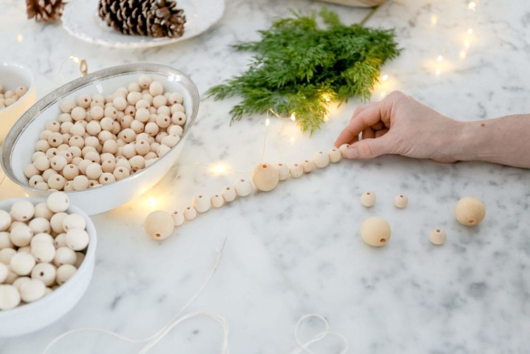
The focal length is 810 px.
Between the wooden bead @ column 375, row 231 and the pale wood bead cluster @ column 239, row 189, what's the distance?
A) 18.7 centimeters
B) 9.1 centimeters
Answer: A
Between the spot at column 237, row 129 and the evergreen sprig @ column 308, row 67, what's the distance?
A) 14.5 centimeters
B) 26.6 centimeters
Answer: A
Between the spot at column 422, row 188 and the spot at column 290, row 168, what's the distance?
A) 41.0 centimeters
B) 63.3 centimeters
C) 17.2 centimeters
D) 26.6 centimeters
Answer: C
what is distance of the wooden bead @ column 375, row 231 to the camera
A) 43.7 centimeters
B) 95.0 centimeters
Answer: B
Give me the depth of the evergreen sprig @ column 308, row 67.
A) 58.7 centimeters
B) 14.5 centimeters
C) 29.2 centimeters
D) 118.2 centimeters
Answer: D
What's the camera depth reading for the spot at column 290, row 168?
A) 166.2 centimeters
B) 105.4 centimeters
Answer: B
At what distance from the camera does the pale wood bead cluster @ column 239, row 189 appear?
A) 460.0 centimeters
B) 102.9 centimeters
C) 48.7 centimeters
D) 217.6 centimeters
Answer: B
